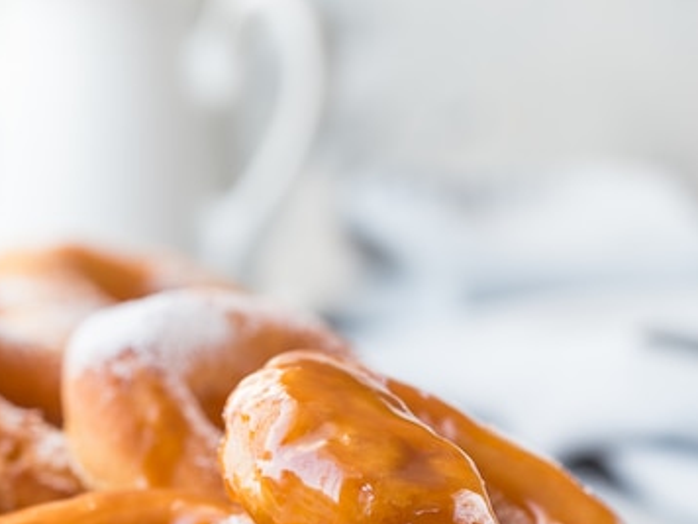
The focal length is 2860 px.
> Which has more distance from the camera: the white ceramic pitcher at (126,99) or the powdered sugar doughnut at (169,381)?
the white ceramic pitcher
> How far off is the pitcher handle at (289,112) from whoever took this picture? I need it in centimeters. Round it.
94 centimeters
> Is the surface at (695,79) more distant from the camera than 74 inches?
no
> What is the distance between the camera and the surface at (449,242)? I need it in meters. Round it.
0.90 meters
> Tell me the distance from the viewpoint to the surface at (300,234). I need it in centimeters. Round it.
108 centimeters
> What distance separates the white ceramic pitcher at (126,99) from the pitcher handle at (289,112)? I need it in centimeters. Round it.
5 centimeters
